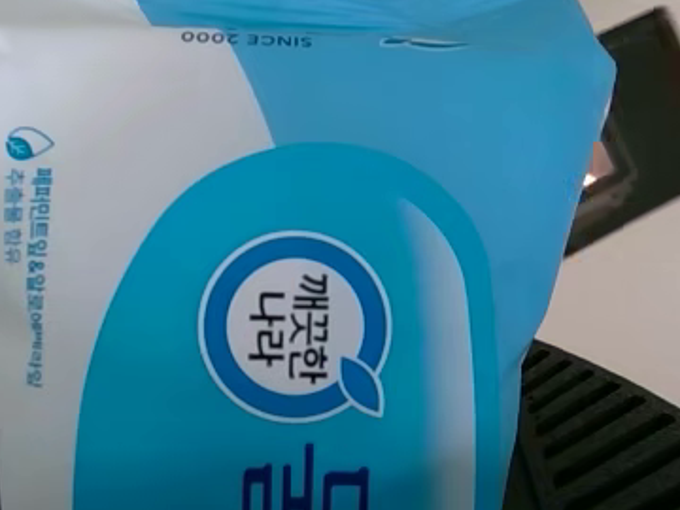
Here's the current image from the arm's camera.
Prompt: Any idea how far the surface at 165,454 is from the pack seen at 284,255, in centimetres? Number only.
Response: 2.5

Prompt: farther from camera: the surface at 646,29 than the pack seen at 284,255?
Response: Yes.

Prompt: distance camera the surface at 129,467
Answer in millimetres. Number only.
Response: 79

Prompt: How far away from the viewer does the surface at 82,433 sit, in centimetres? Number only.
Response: 7.9

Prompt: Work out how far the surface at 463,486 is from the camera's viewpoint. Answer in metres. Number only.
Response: 0.082

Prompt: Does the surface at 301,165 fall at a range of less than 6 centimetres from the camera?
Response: No.

